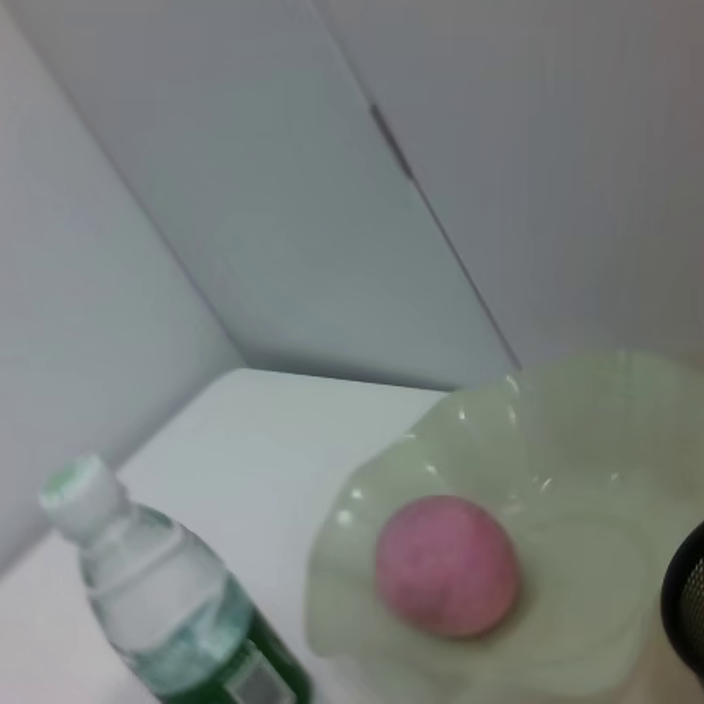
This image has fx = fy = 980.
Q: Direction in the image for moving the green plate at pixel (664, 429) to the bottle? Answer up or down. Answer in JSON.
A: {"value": "down"}
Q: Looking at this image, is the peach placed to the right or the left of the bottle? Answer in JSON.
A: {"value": "right"}
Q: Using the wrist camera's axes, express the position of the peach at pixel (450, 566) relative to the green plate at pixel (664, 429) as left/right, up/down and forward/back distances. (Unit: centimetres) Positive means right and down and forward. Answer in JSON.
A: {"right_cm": -10.3, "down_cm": 5.9, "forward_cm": -2.2}
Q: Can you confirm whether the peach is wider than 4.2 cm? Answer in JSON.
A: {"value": true}
